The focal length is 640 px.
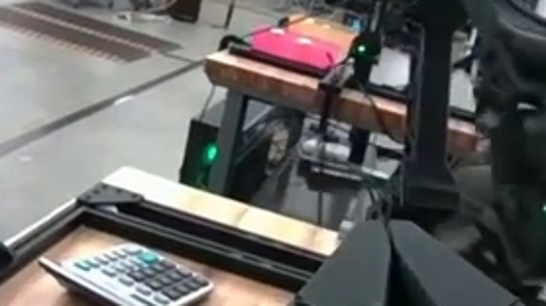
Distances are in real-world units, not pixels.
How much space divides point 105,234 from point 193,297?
0.540 ft

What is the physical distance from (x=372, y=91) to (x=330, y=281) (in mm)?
1754

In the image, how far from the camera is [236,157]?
2.044 m

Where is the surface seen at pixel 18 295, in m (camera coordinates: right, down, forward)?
(-0.236, 0.133, 0.624)

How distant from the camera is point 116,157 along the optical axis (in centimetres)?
315.8

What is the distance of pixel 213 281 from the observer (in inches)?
28.00

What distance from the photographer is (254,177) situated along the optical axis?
7.755 feet

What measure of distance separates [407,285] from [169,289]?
0.589m

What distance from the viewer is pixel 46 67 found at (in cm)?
415.7

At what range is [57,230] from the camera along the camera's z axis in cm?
72.4

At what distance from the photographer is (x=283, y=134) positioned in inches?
102.22

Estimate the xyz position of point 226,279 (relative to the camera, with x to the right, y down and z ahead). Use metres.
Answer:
(-0.049, 0.141, 0.721)

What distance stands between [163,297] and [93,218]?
18.5 centimetres

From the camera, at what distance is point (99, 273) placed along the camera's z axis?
2.076ft

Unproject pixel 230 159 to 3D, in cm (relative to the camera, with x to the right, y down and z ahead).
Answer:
(-12.5, 2.0, 200.8)

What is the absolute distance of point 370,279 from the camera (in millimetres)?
80
